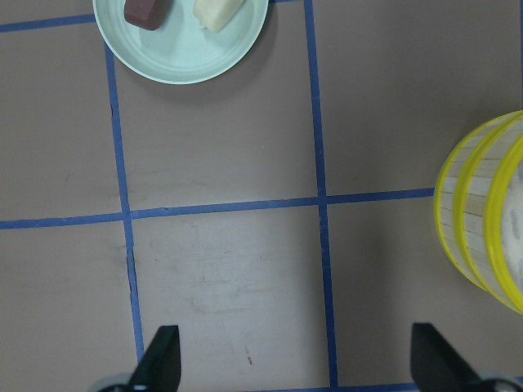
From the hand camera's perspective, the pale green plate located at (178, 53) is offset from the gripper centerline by 20 cm up.
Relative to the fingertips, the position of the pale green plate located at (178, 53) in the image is higher.
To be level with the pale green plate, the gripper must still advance 31 cm.
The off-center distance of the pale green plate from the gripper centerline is 11 cm to the left.
